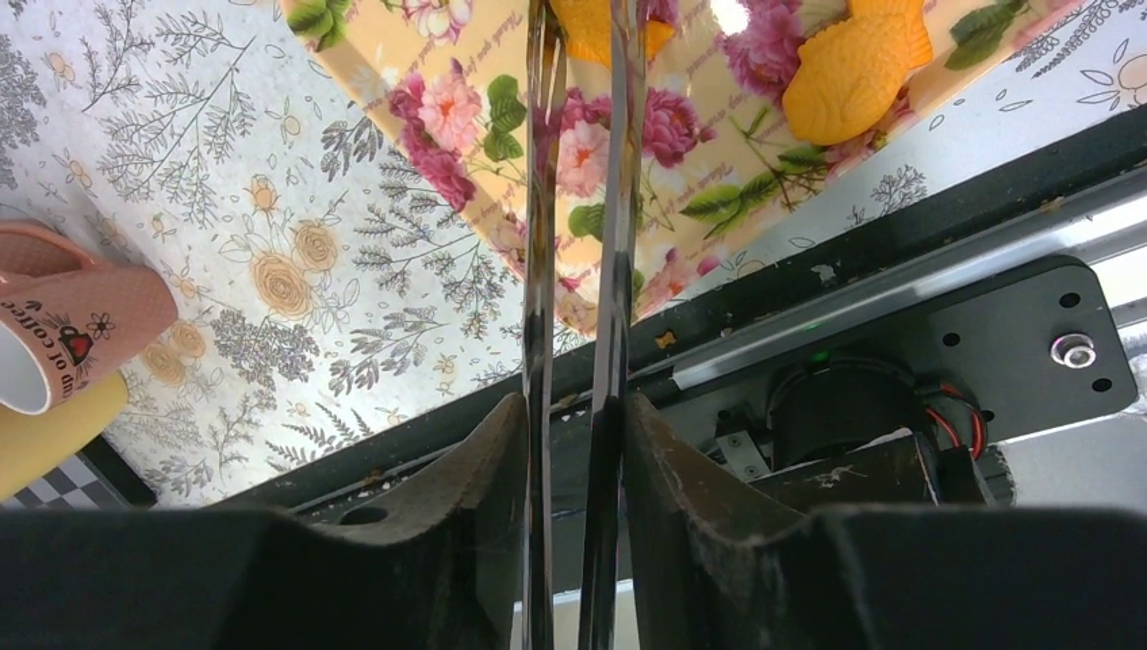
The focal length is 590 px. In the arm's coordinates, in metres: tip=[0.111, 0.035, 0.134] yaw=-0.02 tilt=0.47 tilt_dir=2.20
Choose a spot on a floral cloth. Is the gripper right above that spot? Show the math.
Floral cloth: at (196, 156)
Going straight down, the gripper lands at: (665, 237)
Offset right in the picture ≈ -0.260 m
Offset up in the picture ≈ 0.021 m
Picture right, in the arm's axes = (cos(yaw), sin(yaw)) = (cos(-0.02), sin(-0.02)) = (1.000, -0.020)
Picture up, in the arm's axes = (-sin(yaw), cos(yaw)) = (0.020, 1.000)
Move = offset right × picture right + offset up × picture up = -0.260 × (1.000, -0.020) + 0.021 × (0.020, 1.000) = (-0.260, 0.026) m
New position = tip + move = (0.111, 0.035) + (-0.260, 0.026) = (-0.149, 0.061) m
Distance to move = √((-0.260)² + 0.026²) = 0.261 m
Lined up (within 0.02 m)? 0.261 ≥ 0.02, so no
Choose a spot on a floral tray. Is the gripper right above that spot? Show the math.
Floral tray: at (424, 57)
Going straight down, the gripper lands at: (665, 237)
Offset right in the picture ≈ -0.109 m
Offset up in the picture ≈ 0.071 m
Picture right, in the arm's axes = (cos(yaw), sin(yaw)) = (cos(-0.02), sin(-0.02)) = (1.000, -0.020)
Picture up, in the arm's axes = (-sin(yaw), cos(yaw)) = (0.020, 1.000)
Move = offset right × picture right + offset up × picture up = -0.109 × (1.000, -0.020) + 0.071 × (0.020, 1.000) = (-0.108, 0.073) m
New position = tip + move = (0.111, 0.035) + (-0.108, 0.073) = (0.003, 0.108) m
Distance to move = √((-0.108)² + 0.073²) = 0.130 m
Lined up (within 0.02 m)? 0.130 ≥ 0.02, so no
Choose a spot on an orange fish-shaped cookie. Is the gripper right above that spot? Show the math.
Orange fish-shaped cookie: at (862, 54)
Going straight down, the gripper lands at: (665, 237)
Offset right in the picture ≈ 0.064 m
Offset up in the picture ≈ 0.075 m
Picture right, in the arm's axes = (cos(yaw), sin(yaw)) = (cos(-0.02), sin(-0.02)) = (1.000, -0.020)
Picture up, in the arm's axes = (-sin(yaw), cos(yaw)) = (0.020, 1.000)
Move = offset right × picture right + offset up × picture up = 0.064 × (1.000, -0.020) + 0.075 × (0.020, 1.000) = (0.066, 0.074) m
New position = tip + move = (0.111, 0.035) + (0.066, 0.074) = (0.177, 0.109) m
Distance to move = √(0.066² + 0.074²) = 0.099 m
Lined up (within 0.02 m)? 0.099 ≥ 0.02, so no
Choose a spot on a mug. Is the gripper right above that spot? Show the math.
Mug: at (85, 317)
Going straight down, the gripper lands at: (665, 237)
Offset right in the picture ≈ -0.309 m
Offset up in the picture ≈ -0.057 m
Picture right, in the arm's axes = (cos(yaw), sin(yaw)) = (cos(-0.02), sin(-0.02)) = (1.000, -0.020)
Picture up, in the arm's axes = (-sin(yaw), cos(yaw)) = (0.020, 1.000)
Move = offset right × picture right + offset up × picture up = -0.309 × (1.000, -0.020) + (-0.057) × (0.020, 1.000) = (-0.310, -0.051) m
New position = tip + move = (0.111, 0.035) + (-0.310, -0.051) = (-0.199, -0.016) m
Distance to move = √((-0.310)² + (-0.051)²) = 0.314 m
Lined up (within 0.02 m)? 0.314 ≥ 0.02, so no
